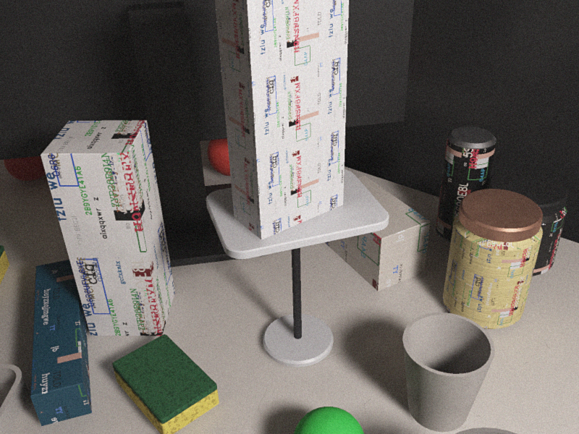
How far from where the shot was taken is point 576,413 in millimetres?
519

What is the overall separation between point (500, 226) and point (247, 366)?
0.874 ft

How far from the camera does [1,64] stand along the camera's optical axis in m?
0.630

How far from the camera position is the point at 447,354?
0.528 m

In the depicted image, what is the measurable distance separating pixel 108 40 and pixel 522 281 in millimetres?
483

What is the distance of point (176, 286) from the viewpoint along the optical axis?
676 mm

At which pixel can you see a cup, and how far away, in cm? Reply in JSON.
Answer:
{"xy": [447, 354], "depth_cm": 52.8}

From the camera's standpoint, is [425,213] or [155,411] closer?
[155,411]

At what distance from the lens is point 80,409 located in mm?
524

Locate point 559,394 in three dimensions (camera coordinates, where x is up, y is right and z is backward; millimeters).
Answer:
(-157, 240, -537)

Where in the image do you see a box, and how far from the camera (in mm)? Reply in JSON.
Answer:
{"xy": [59, 346], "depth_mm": 547}

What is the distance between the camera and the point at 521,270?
0.563 m

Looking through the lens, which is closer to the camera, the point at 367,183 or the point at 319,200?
the point at 319,200

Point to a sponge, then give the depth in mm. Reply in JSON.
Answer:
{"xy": [166, 384], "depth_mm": 524}

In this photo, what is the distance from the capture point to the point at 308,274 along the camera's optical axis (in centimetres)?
68.9

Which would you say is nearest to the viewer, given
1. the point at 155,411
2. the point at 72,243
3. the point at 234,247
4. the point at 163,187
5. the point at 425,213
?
the point at 234,247

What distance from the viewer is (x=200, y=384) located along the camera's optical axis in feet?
1.717

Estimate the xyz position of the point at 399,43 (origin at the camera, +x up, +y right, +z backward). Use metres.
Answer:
(0.198, 0.125, -0.691)

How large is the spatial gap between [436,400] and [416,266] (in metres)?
0.215

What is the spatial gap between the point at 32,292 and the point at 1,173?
31.7cm
